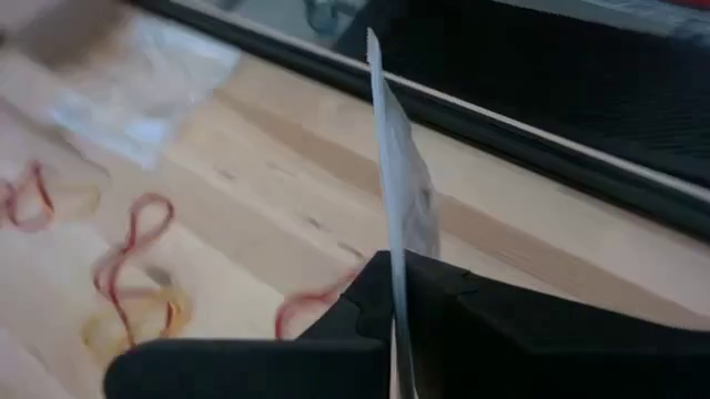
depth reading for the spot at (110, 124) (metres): 0.361
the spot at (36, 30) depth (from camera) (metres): 0.450
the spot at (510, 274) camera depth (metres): 0.253
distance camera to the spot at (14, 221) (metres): 0.317
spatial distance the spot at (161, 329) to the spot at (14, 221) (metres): 0.189
